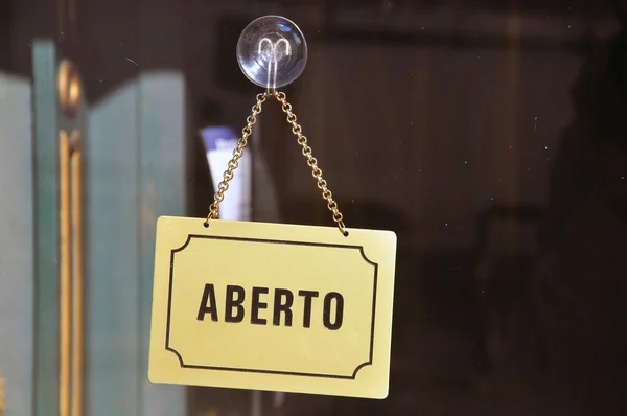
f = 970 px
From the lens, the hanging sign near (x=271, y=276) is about 55.4 cm away.
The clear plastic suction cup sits 58.8 cm from the camera.
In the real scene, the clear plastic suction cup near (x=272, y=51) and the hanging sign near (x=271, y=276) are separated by 13.9 cm, point to point.
